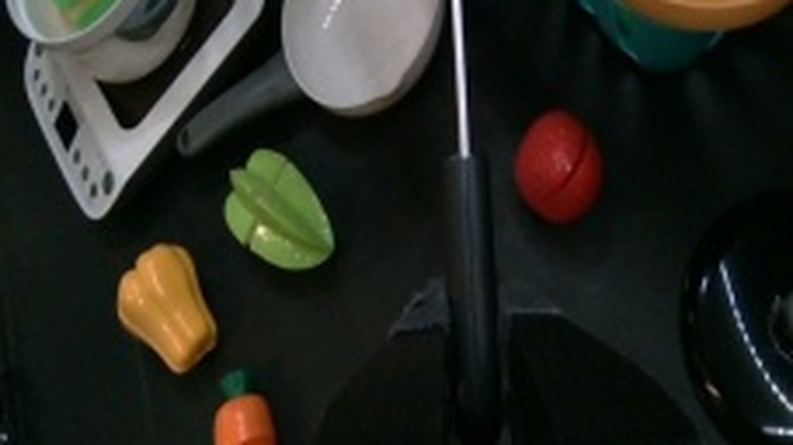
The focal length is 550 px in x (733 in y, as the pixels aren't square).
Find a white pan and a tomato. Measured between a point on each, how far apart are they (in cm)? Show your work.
White pan: pixel (363, 5), depth ≈ 40.5 cm
Tomato: pixel (558, 161), depth ≈ 31.9 cm
Difference across the image ≈ 16.0 cm
Depth difference = 40.5 - 31.9 = 8.6 cm
Straight-line distance = √(difference across the image² + depth difference²) = √(16.0² + 8.6²) = 18.2 cm
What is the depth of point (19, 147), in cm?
48.4
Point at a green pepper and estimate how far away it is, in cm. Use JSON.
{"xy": [279, 213], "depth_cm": 37.7}
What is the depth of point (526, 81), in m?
0.369
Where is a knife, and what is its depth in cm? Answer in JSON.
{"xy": [464, 248], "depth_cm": 12.0}
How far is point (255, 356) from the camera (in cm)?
38.7
